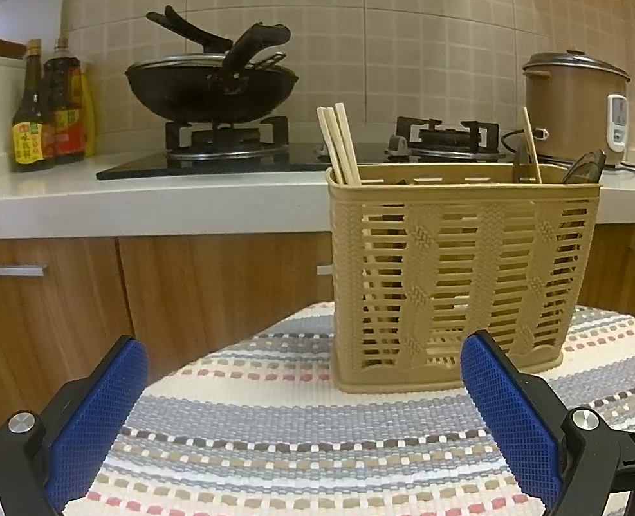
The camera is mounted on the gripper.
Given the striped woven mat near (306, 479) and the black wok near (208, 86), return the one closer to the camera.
the striped woven mat
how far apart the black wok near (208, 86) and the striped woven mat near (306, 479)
0.518 metres
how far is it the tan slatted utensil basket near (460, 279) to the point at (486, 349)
0.143 metres
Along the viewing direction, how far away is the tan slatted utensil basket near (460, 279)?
0.229 metres
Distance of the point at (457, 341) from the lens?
0.248 metres
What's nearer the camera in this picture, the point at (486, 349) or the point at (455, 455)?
the point at (486, 349)
